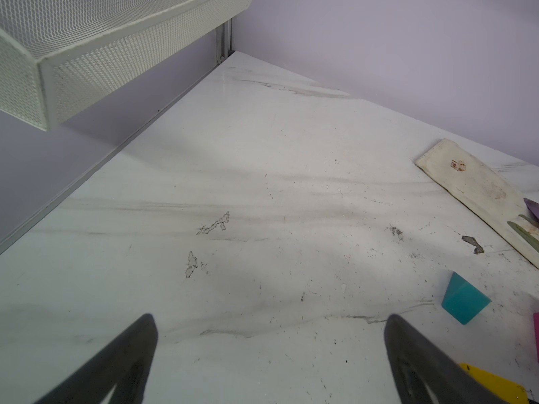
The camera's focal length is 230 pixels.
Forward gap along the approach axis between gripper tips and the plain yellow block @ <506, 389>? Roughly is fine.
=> About 5cm
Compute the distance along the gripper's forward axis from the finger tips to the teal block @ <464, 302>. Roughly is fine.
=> About 12cm
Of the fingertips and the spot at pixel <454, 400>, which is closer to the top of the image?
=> The fingertips
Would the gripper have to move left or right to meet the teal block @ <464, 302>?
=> Right
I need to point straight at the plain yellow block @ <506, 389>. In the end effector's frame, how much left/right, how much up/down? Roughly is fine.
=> Right 22cm, then down 15cm
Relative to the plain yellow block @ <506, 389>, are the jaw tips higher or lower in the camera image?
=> Higher
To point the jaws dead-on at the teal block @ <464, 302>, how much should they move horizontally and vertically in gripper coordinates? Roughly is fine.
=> Right 23cm, then down 13cm
